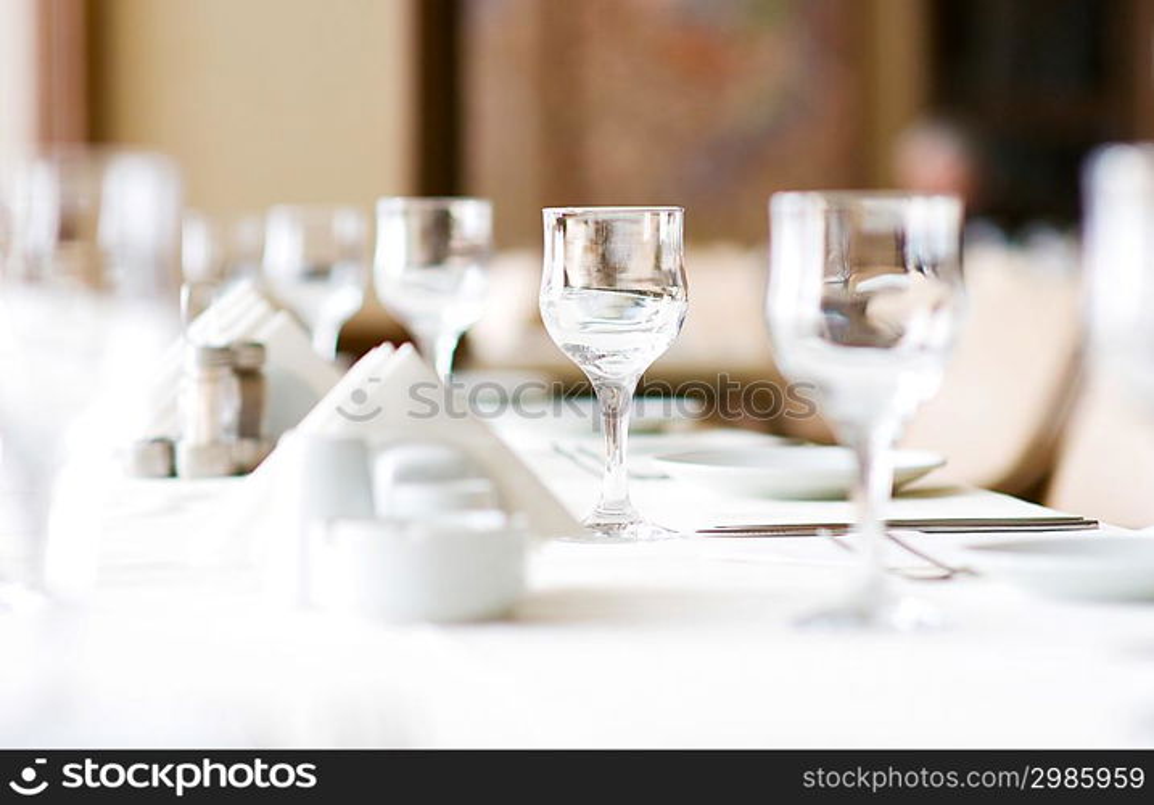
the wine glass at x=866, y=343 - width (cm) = 7.1
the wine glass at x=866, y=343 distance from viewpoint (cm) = 101.7
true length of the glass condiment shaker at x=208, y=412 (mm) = 70
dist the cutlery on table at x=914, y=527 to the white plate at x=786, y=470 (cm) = 11.0
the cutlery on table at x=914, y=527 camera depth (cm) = 125.3
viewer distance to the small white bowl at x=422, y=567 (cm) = 101.0
